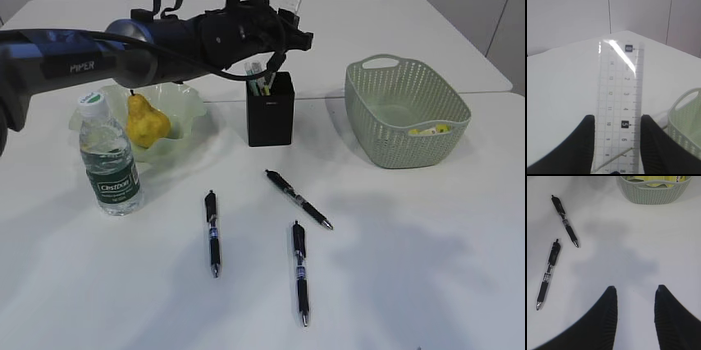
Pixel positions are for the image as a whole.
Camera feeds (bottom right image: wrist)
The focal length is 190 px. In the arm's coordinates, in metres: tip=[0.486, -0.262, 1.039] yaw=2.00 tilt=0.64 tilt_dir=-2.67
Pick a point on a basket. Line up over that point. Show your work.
Basket: pixel (654, 190)
Spot straight below the gripper: (636, 291)
Error right in the image ≈ 0.038 m
Error up in the image ≈ 0.191 m
Image right, in the arm's axes = (cos(yaw), sin(yaw)) = (cos(2.00), sin(2.00)) = (-0.416, 0.909)
Image up, in the arm's axes = (-sin(yaw), cos(yaw)) = (-0.909, -0.416)
Move = error right × image right + error up × image up = 0.038 × (-0.416, 0.909) + 0.191 × (-0.909, -0.416) = (-0.189, -0.045) m
Target = tip + move = (0.486, -0.262) + (-0.189, -0.045) = (0.297, -0.307) m
Distance to move = √((-0.189)² + (-0.045)²) = 0.194 m
Lined up already (within 0.02 m)? 0.194 ≥ 0.02, so no
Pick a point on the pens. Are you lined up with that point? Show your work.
Pens: pixel (548, 274)
Spot straight below the gripper: (636, 291)
Error right in the image ≈ -0.176 m
Error up in the image ≈ 0.036 m
Image right, in the arm's axes = (cos(yaw), sin(yaw)) = (cos(2.00), sin(2.00)) = (-0.416, 0.909)
Image up, in the arm's axes = (-sin(yaw), cos(yaw)) = (-0.909, -0.416)
Move = error right × image right + error up × image up = -0.176 × (-0.416, 0.909) + 0.036 × (-0.909, -0.416) = (0.040, -0.175) m
Target = tip + move = (0.486, -0.262) + (0.040, -0.175) = (0.526, -0.437) m
Distance to move = √(0.040² + (-0.175)²) = 0.180 m
Lined up (within 0.02 m)? 0.180 ≥ 0.02, so no
